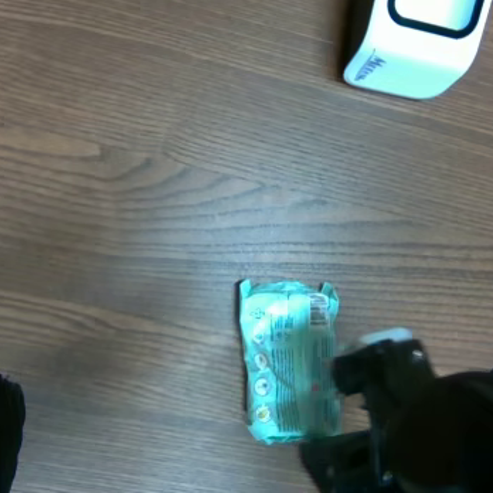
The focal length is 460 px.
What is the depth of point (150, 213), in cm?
35.9
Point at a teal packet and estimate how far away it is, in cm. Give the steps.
Position in the image: (289, 310)
Edge pixels: (288, 281), (290, 440)
Size in the image = sqrt((290 - 288)**2 + (440 - 281)**2) = 159 px
Actual size ~ 12.3 cm
Distance from the camera = focal length * actual size / size in the image = 460 * 12.3 / 159 = 35.6 cm
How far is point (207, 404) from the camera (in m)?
0.359
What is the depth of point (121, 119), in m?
0.359
